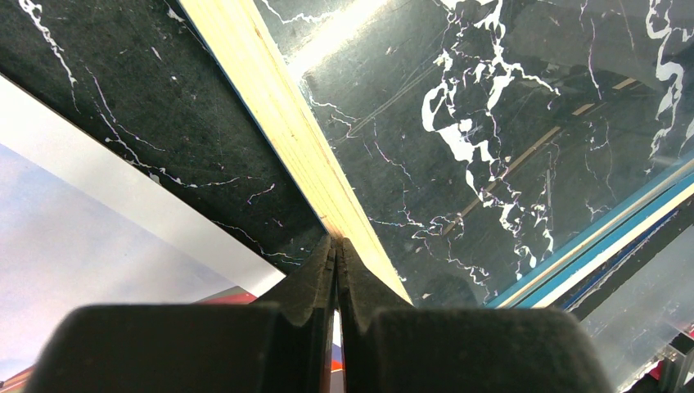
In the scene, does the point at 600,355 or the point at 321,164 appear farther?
the point at 600,355

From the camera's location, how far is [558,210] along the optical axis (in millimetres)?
246

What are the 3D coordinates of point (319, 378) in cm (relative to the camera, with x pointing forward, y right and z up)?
(6.5, -0.4, -3.3)

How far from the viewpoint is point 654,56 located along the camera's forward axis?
210 mm

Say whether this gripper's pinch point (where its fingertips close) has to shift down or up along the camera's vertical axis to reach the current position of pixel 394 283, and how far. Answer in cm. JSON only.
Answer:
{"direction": "down", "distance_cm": 2.8}

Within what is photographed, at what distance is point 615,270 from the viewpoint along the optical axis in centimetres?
33.8

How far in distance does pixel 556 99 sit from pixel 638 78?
7.1cm

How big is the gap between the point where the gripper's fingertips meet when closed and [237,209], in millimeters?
42

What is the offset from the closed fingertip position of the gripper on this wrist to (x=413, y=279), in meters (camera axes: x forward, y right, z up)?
(0.065, 0.047, -0.030)

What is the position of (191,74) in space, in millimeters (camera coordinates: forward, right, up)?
(114, -48, 41)

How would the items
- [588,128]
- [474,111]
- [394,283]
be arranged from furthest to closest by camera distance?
[588,128]
[394,283]
[474,111]

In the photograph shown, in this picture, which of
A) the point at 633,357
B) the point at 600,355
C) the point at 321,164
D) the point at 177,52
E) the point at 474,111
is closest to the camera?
the point at 177,52

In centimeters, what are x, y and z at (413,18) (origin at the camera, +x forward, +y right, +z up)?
(13.6, 2.8, 7.0)

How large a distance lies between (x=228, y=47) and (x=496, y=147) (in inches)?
5.73

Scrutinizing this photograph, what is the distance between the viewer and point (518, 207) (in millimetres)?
225

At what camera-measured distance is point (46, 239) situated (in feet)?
0.38

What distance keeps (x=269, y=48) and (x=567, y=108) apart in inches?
6.91

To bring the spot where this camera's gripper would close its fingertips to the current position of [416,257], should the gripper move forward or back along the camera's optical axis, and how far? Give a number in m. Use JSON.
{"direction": "forward", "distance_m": 0.056}

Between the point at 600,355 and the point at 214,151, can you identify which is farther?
the point at 600,355

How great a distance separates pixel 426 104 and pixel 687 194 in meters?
0.28

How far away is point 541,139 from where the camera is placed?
0.20 meters

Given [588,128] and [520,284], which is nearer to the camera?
[588,128]

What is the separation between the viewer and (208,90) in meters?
0.12

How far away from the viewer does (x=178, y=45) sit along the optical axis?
0.11 m

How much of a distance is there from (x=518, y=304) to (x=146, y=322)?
0.955 ft

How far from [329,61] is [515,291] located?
22.9 cm

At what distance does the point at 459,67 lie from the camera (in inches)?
6.14
